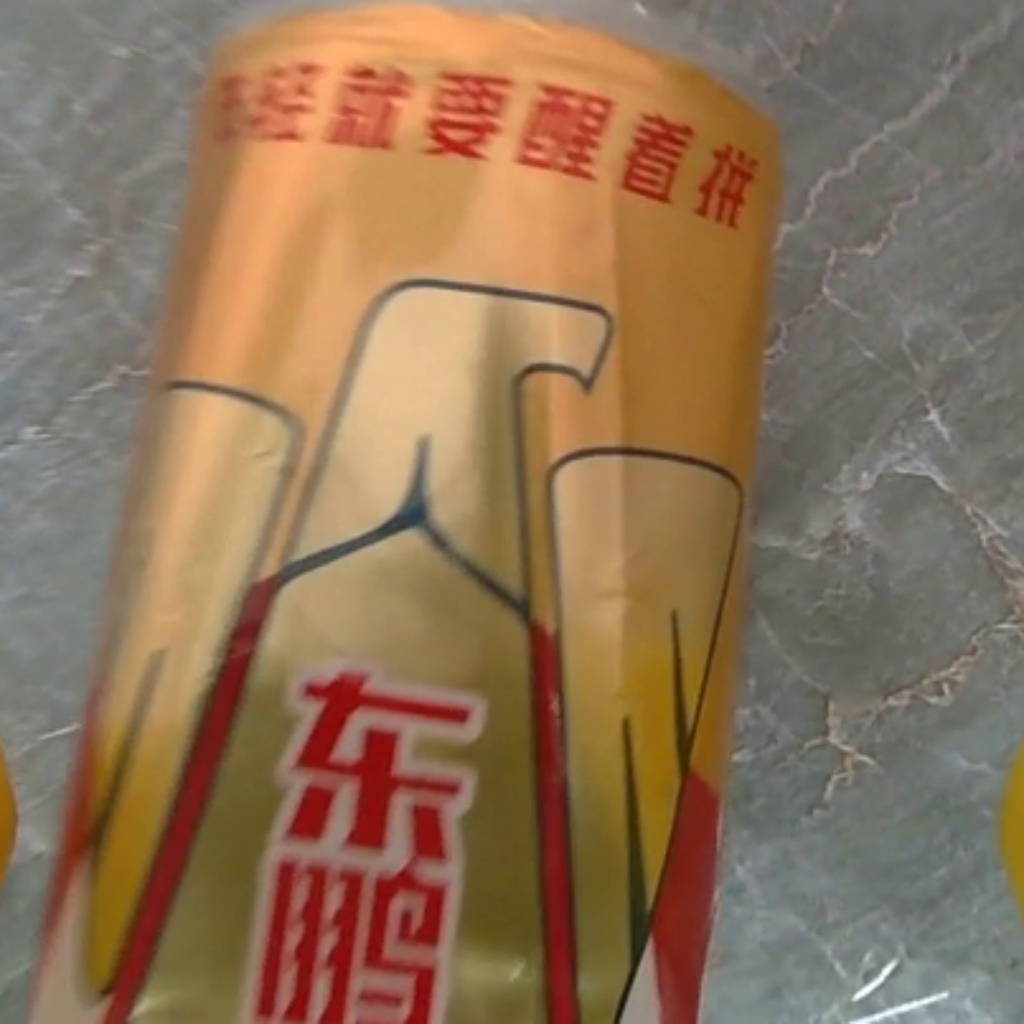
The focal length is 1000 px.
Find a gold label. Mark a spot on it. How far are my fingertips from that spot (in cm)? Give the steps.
Where the fingertips would meet: at (507, 779), depth ≈ 9.3 cm
Gold label: at (400, 781), depth ≈ 8.0 cm
Ahead = object depth - fingertip depth = 8.0 - 9.3 = -1.3 cm
Right of the fingertips ≈ -0.9 cm
Down from the fingertips ≈ -0.5 cm
Total distance = √(ahead² + right² + down²) = √((-1.3)² + (-0.9)² + (-0.5)²) = 1.7 cm
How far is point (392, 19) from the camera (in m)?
0.08
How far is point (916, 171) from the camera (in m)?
0.14
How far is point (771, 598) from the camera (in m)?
0.14
